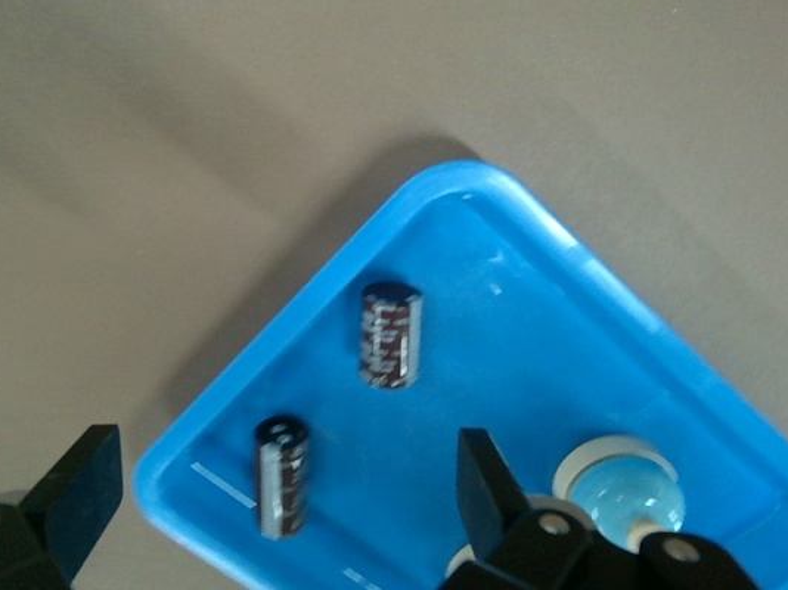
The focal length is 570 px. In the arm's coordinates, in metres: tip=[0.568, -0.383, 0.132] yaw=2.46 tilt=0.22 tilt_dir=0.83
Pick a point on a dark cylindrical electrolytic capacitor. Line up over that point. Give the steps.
Dark cylindrical electrolytic capacitor: at (282, 434)
Spot straight below the gripper: (305, 305)
Gap right in the image: about -0.016 m
Gap up in the image: about -0.081 m
Image right, in the arm's axes = (cos(yaw), sin(yaw)) = (cos(2.46), sin(2.46)) = (-0.777, 0.630)
Image up, in the arm's axes = (-sin(yaw), cos(yaw)) = (-0.630, -0.777)
Move = gap right * image right + gap up * image up = -0.016 * (-0.777, 0.630) + (-0.081) * (-0.630, -0.777) = (0.063, 0.053) m
New position = tip + move = (0.568, -0.383) + (0.063, 0.053) = (0.631, -0.330) m
Length of the move = sqrt(0.063^2 + 0.053^2) = 0.082 m
Lined up to begin with (within 0.02 m)? 0.082 >= 0.02, so no
